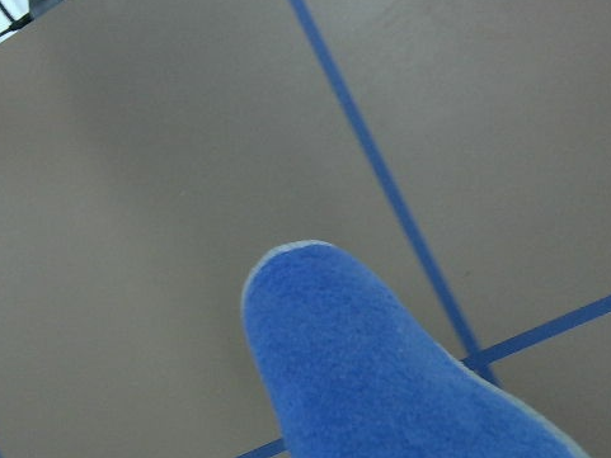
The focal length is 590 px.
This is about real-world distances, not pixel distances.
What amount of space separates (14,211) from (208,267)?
18.0 cm

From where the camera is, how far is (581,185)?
0.400 m

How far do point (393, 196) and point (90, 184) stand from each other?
244 mm

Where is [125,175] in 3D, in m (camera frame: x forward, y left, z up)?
(0.471, 0.145, 0.043)

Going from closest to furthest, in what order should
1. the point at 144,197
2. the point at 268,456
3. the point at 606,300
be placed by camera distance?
the point at 606,300 → the point at 268,456 → the point at 144,197

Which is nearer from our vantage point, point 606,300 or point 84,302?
point 606,300

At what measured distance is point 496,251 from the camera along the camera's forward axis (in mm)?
409

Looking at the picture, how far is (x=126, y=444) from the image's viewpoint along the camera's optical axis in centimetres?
45.9

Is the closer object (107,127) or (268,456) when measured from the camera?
(268,456)

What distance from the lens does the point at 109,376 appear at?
0.465m

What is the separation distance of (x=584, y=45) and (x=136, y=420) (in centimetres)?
42.8

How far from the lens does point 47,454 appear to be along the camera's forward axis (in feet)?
1.551

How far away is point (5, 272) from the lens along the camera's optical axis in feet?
1.607

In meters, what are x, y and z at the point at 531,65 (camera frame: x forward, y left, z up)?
(0.411, -0.155, 0.112)

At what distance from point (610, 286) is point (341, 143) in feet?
0.680

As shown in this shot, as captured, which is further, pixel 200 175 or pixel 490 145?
pixel 200 175

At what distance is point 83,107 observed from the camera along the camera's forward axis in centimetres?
48.2

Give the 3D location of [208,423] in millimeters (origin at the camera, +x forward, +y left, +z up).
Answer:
(445, 74, -150)

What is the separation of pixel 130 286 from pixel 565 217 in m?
0.327

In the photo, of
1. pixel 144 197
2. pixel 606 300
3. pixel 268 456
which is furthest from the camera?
pixel 144 197

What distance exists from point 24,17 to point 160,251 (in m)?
0.311

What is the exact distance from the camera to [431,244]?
0.418 metres

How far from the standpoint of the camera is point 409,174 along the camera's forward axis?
1.391ft
